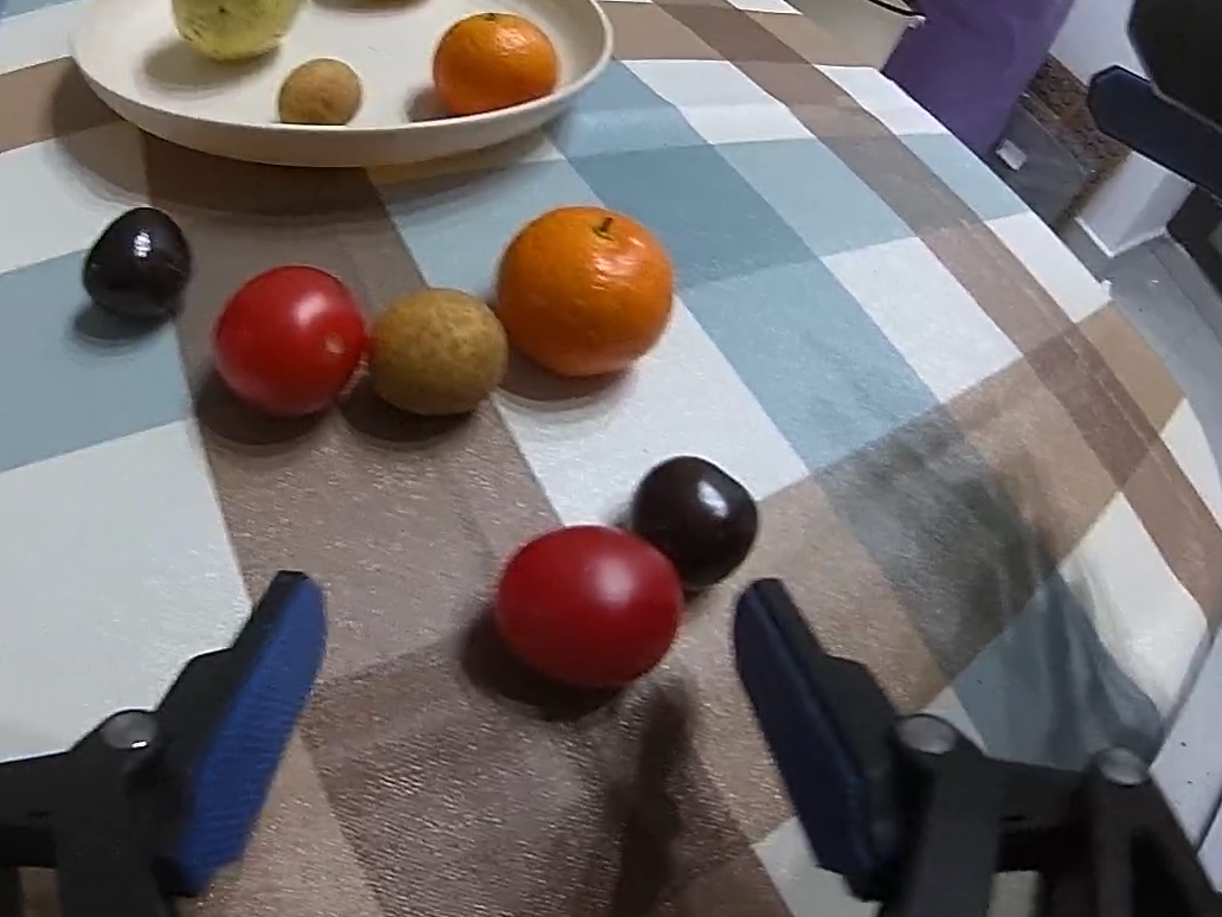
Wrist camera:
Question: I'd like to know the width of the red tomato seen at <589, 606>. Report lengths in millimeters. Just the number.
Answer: 31

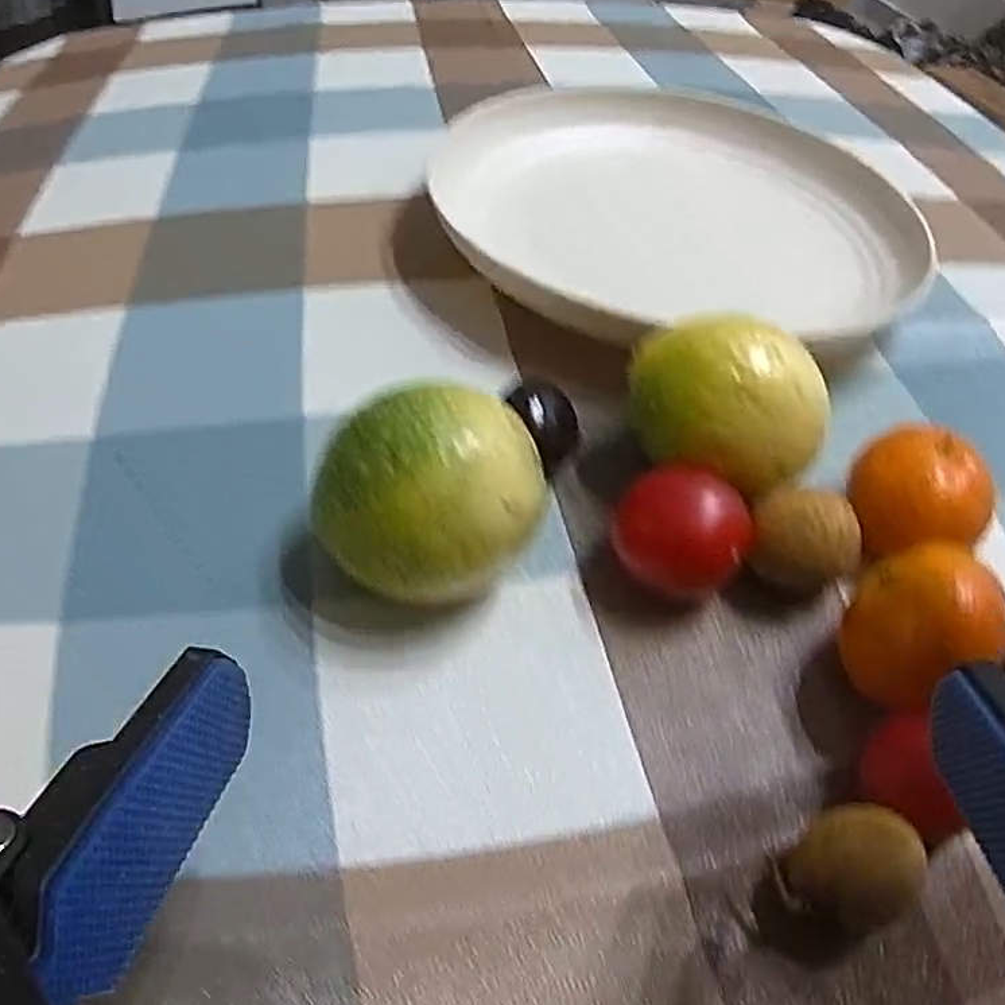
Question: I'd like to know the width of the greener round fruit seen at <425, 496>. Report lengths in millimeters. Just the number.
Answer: 45

